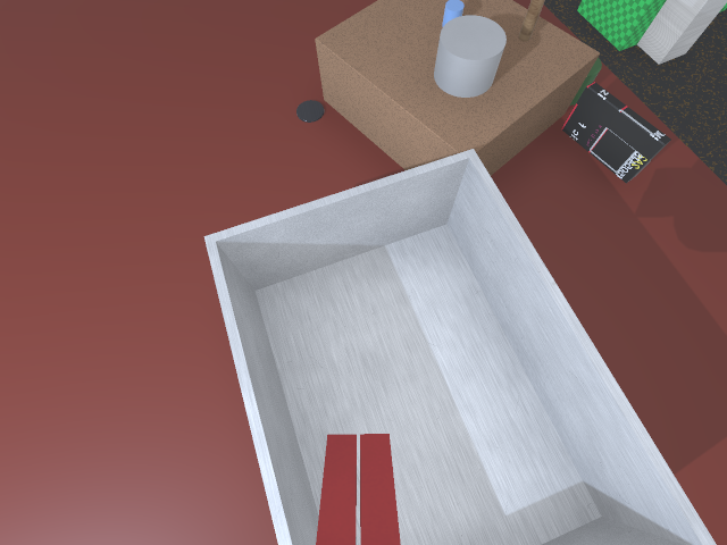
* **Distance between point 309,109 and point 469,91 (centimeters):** 15 centimeters
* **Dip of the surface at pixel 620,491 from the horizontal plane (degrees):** 90°
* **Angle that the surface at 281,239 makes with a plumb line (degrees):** 0°
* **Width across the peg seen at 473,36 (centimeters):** 4 centimeters
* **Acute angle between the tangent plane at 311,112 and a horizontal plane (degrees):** 1°
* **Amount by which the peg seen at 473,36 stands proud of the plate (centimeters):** 3 centimeters
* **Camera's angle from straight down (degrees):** 23°
